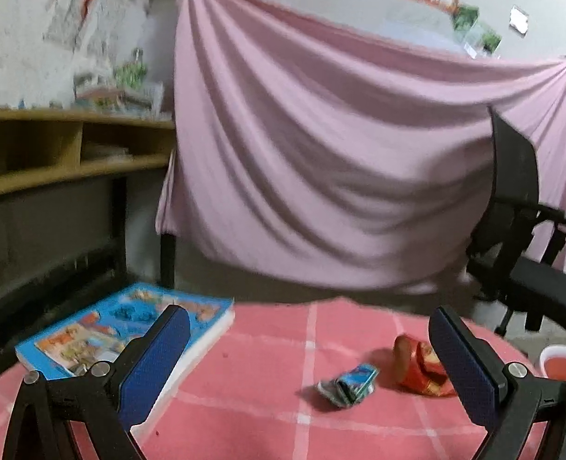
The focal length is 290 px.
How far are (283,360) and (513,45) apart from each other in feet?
4.85

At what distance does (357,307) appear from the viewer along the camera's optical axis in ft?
1.14

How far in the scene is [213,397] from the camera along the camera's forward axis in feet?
0.61

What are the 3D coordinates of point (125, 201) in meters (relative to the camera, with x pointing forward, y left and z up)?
(1.155, 0.715, 0.124)

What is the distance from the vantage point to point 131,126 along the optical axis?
34.98 inches

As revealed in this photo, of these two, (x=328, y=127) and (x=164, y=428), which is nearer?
(x=164, y=428)

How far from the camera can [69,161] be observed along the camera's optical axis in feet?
1.71

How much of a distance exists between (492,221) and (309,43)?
83.5 cm

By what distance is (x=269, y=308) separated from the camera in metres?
0.33

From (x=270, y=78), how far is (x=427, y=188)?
0.68 m

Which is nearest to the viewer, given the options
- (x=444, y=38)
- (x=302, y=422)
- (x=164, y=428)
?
(x=164, y=428)

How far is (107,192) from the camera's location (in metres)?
1.10

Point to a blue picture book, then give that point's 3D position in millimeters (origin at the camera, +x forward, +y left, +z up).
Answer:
(128, 332), at (221, 142, -92)

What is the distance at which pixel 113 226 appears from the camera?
115.9cm

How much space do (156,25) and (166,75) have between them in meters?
0.31

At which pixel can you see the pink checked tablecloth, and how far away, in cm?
[258, 448], 14.7 cm

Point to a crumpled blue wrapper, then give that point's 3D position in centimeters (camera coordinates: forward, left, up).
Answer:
[351,383], at (19.7, -5.2, -12.1)

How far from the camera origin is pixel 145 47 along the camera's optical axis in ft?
3.18

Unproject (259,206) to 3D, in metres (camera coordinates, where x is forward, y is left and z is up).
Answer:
(0.992, 0.083, 0.081)

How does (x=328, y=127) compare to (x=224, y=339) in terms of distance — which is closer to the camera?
(x=224, y=339)
